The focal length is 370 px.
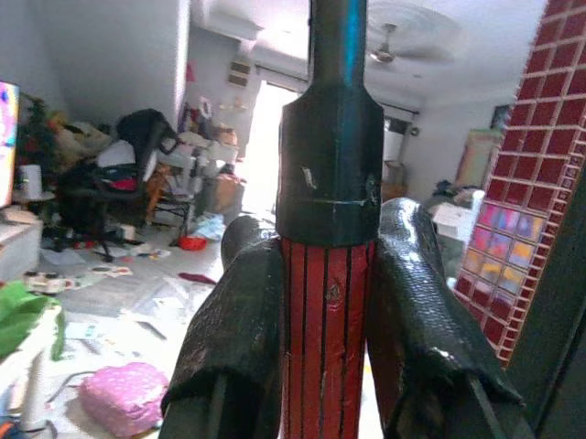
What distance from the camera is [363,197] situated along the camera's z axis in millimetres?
75

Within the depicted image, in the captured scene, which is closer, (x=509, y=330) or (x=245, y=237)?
(x=245, y=237)

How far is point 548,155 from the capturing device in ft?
2.128

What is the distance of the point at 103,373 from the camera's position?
1231mm

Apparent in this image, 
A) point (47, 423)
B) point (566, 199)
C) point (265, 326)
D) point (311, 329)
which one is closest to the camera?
point (265, 326)

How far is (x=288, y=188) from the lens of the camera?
7.7 cm

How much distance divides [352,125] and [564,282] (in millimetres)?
744

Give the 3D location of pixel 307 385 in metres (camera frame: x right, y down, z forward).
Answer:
(0.003, 0.040, 0.090)

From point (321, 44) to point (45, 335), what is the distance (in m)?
1.200

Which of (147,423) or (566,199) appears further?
(147,423)

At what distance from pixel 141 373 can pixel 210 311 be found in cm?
140.2

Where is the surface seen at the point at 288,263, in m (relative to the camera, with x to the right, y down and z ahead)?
(-0.001, 0.010, 0.081)

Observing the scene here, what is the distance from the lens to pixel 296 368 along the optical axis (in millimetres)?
89

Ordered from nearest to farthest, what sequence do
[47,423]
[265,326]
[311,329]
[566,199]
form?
1. [265,326]
2. [311,329]
3. [566,199]
4. [47,423]

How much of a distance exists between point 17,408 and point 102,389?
8.65 inches

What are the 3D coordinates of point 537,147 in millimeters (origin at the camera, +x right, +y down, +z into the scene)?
(432, -125, 668)

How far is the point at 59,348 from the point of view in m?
1.127

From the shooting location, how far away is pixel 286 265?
0.082 m

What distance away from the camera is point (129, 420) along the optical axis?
1.126m

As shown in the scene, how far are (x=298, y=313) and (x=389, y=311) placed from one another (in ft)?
0.078

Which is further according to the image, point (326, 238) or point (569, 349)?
point (569, 349)

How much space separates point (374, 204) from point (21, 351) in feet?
3.597

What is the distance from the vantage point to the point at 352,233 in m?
0.076
